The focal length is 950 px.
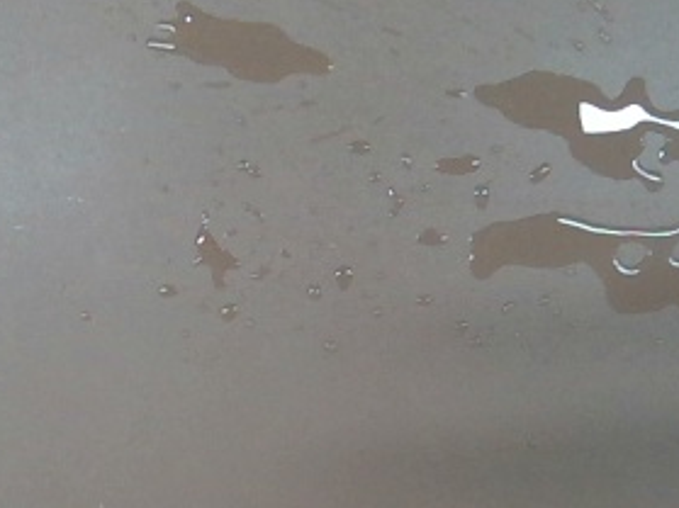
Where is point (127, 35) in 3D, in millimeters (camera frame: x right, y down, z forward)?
(-136, -139, 611)

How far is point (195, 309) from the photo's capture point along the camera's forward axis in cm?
62.2

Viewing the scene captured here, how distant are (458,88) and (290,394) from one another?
22.5 cm

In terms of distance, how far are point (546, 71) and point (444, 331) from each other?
0.578 feet

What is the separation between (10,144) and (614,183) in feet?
1.28

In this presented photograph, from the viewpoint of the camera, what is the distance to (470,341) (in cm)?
64.2

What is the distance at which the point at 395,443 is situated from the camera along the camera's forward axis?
640 mm

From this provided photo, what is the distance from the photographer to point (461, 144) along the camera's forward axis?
25.02 inches

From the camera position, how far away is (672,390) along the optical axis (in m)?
0.66

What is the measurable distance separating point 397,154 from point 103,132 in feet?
0.62

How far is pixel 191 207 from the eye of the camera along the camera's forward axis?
24.38 inches

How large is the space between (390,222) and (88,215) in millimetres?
197

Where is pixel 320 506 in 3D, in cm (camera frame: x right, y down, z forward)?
(-1.3, 17.3, 63.6)

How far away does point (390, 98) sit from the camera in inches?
24.79

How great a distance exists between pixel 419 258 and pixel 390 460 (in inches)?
5.40

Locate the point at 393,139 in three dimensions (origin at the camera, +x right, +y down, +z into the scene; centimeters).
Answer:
(3.2, -7.2, 63.1)

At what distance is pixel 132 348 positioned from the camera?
619mm

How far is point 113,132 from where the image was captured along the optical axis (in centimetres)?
61.2
